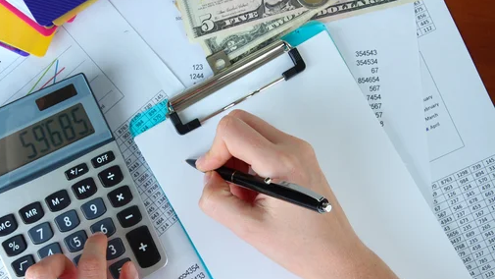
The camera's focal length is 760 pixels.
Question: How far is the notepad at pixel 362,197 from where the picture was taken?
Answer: Around 54.4 cm.

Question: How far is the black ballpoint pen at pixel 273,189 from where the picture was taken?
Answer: Around 46.6 cm.

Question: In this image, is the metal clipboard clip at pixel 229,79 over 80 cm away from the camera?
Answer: Nope.

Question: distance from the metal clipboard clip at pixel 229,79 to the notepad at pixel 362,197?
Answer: Around 12.7 cm.

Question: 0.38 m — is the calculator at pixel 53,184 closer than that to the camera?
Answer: Nope.

